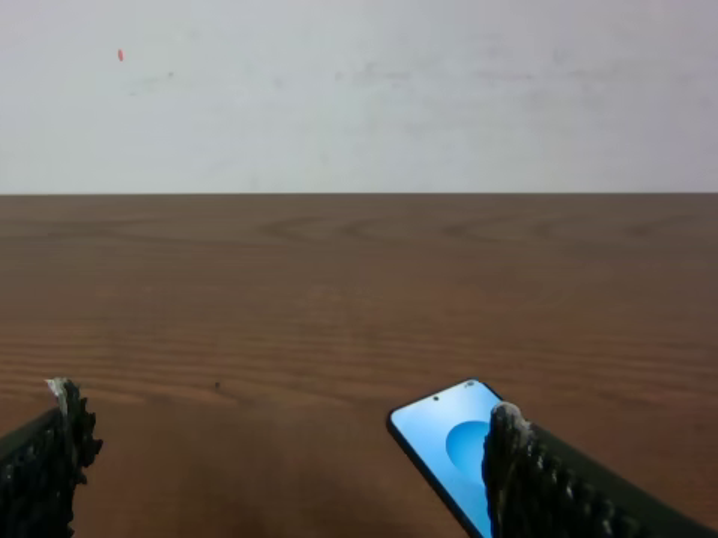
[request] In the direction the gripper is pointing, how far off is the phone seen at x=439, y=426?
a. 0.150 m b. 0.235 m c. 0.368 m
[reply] a. 0.150 m
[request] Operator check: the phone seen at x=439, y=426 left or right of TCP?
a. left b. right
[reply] b. right
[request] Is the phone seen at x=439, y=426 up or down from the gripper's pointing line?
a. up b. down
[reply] b. down
